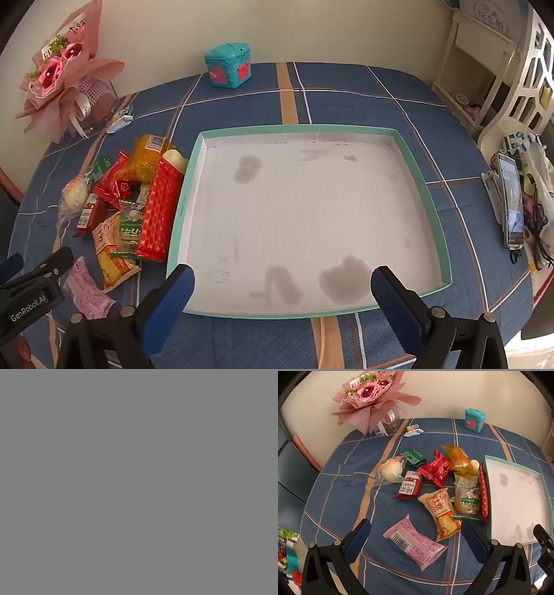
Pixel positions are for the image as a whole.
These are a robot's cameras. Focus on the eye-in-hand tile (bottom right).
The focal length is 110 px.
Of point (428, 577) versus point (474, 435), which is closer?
point (428, 577)

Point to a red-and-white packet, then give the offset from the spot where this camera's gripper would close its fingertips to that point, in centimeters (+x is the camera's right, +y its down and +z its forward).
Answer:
(409,485), offset (-1.3, -4.3, 12.1)

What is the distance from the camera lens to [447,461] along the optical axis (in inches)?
9.61

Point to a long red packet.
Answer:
[483,493]

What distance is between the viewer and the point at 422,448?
342 mm

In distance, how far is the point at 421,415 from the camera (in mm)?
461

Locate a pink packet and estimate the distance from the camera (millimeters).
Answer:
(414, 542), 182 millimeters

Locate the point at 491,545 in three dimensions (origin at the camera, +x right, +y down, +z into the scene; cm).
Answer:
(5.5, 4.1, 5.4)

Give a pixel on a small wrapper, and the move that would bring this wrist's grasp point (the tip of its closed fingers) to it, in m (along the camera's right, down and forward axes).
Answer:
(413,430), offset (-0.008, -0.262, 0.238)

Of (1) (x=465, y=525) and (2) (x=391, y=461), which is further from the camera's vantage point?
(2) (x=391, y=461)

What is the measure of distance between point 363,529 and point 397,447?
0.343 m

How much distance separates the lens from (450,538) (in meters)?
0.200

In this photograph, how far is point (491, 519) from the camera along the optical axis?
0.169 meters

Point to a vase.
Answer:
(369, 400)

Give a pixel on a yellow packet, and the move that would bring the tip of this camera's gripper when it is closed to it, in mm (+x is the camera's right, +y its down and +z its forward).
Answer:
(441, 508), offset (51, 3, 67)

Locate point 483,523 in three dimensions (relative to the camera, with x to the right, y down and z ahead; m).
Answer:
(0.147, 0.073, 0.187)

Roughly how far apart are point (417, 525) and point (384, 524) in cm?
8.2

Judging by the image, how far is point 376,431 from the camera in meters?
0.429

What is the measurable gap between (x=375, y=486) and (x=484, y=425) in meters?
0.563

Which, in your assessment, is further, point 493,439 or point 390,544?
point 493,439

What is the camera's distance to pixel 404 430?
0.423 m

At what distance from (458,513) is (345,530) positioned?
1.004ft

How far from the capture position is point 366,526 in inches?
3.48
